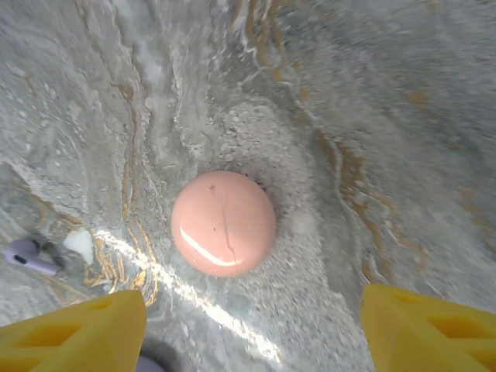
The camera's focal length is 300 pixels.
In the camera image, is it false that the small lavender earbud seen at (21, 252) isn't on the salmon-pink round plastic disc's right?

no

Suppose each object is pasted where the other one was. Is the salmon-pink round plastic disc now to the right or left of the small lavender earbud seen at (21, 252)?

left

